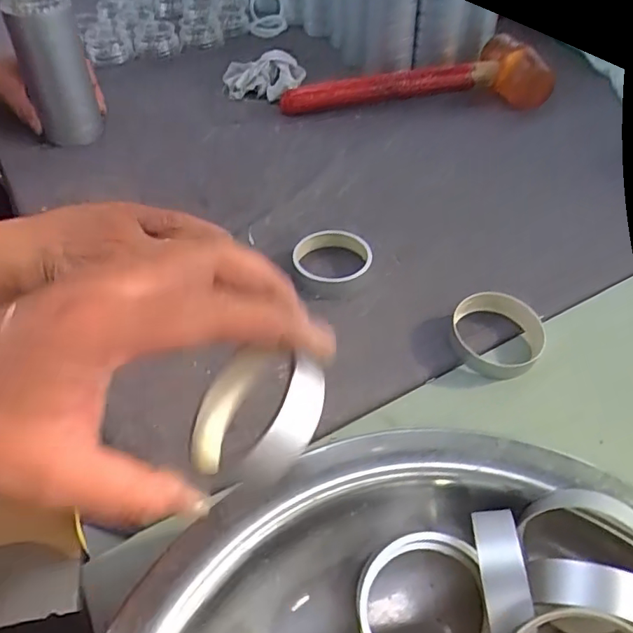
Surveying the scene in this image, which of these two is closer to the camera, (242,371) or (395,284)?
(242,371)

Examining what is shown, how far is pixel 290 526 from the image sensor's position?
26.9 cm

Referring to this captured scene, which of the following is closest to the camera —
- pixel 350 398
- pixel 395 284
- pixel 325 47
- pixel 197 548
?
pixel 197 548

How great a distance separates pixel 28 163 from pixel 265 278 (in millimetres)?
525

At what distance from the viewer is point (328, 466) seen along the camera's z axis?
11.04 inches

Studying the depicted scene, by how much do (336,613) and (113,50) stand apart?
76.3 centimetres

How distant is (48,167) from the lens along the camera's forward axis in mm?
621

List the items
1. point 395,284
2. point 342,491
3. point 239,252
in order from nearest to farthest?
point 239,252 → point 342,491 → point 395,284

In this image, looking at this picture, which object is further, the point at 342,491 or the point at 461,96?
the point at 461,96

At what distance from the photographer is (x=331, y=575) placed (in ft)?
0.918

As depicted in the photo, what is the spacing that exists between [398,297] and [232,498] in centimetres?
22.0

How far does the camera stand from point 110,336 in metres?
0.188

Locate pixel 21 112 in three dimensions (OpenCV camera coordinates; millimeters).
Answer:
(-312, -216, 582)

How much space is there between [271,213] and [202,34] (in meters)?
0.376

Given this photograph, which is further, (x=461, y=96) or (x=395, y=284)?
(x=461, y=96)

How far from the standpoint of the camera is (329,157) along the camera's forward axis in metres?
0.545

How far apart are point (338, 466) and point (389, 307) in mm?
171

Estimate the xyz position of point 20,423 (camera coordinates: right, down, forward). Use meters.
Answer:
(-0.099, 0.036, 0.184)

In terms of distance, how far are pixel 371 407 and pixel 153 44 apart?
2.012 feet

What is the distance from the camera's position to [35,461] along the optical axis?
0.189 metres

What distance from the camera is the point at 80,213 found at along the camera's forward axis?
408 mm

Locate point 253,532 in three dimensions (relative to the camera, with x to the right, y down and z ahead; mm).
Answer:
(-30, 103, 262)

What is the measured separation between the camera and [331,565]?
0.918 ft
